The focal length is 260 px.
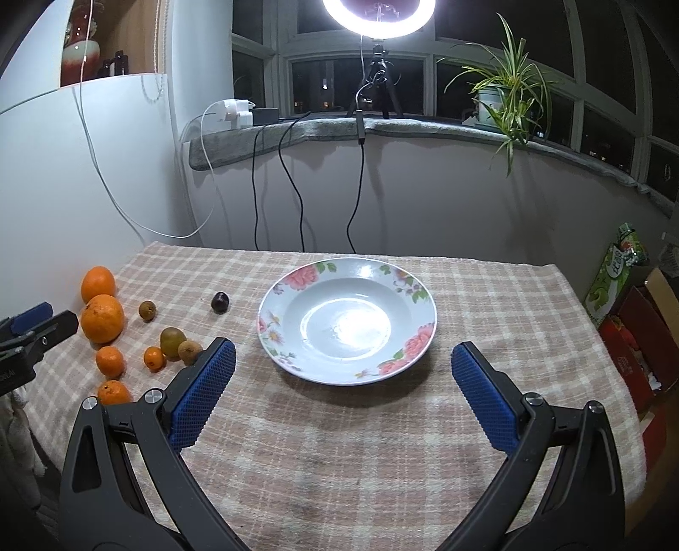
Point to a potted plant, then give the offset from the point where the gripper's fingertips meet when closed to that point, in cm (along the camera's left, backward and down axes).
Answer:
(504, 98), offset (-28.3, -18.7, -33.3)

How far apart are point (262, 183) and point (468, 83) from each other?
1.046m

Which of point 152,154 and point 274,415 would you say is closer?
point 274,415

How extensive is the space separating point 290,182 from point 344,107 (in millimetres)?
838

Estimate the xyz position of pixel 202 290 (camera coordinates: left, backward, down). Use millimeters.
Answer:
(196, -329, 32)

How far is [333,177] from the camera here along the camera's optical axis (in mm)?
512

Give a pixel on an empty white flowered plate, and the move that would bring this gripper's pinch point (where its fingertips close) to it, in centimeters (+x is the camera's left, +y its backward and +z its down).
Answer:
(293, 352), offset (4.5, -9.5, 3.9)

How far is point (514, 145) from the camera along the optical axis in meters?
0.397

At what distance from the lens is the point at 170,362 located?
0.227 meters

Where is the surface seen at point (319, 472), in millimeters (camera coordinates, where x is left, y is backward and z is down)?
(16, -146, 149)

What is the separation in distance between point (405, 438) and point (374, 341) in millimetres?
104

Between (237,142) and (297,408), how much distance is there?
0.522 metres

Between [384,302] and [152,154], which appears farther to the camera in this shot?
[152,154]

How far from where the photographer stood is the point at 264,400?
0.654 feet

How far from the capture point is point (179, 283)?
13.63 inches

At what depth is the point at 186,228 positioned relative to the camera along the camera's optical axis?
60.2 cm

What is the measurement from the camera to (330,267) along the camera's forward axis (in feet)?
1.053

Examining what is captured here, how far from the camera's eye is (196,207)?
59.8 cm

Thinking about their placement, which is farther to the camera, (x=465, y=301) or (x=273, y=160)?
(x=273, y=160)
